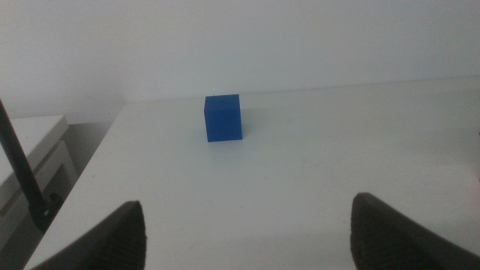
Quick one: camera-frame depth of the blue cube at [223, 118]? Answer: 47.1 cm.
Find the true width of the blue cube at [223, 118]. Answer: 5.0 cm.
